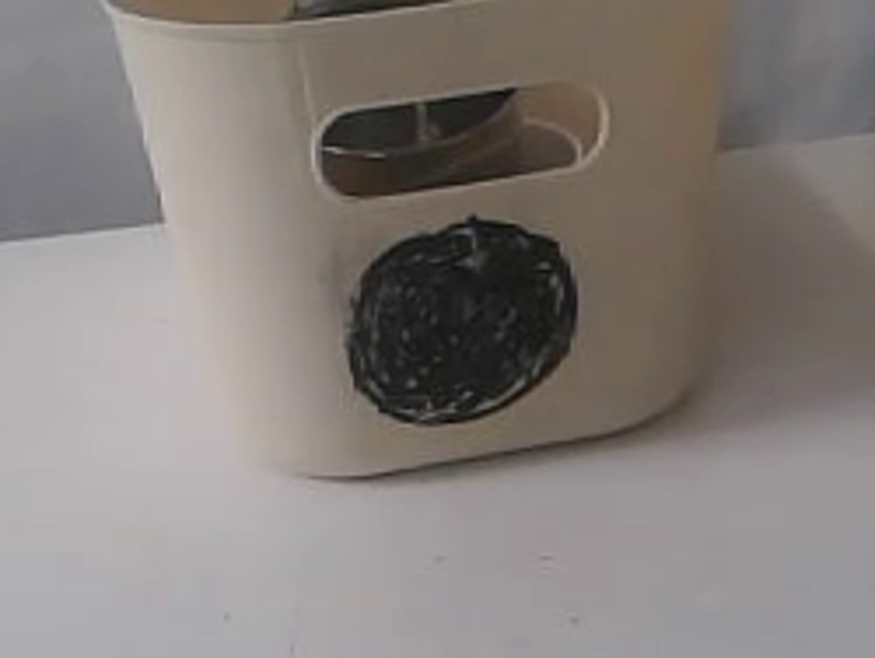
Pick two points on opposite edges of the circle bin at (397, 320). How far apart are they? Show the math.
True size ~ 15.8 cm
Opposite edges: (158, 178), (720, 98)
Apparent size = sqrt((720 - 158)**2 + (178 - 98)**2) = 568 px
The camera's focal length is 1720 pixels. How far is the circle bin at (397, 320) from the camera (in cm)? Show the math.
Distance = focal length * true size / apparent size = 1720 * 15.8 / 568 = 47.8 cm
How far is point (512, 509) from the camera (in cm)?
50.6
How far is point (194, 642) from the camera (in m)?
0.46
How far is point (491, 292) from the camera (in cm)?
48.7
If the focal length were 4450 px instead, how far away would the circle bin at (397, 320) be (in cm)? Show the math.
Distance = focal length * true size / apparent size = 4450 * 15.8 / 568 = 123.8 cm
